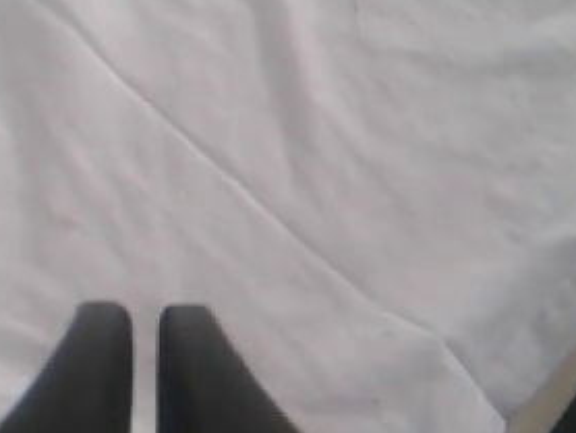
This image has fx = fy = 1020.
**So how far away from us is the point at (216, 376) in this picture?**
9.8 cm from the camera.

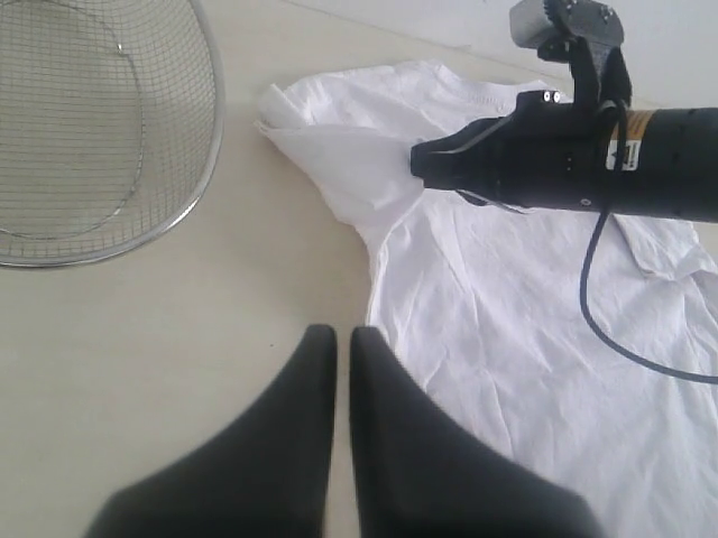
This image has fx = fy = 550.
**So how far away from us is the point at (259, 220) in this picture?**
42.5 cm from the camera.

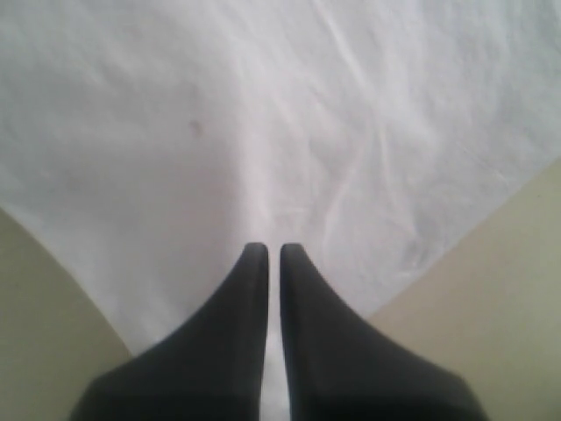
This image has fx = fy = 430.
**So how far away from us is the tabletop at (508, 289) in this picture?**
23.7 cm from the camera.

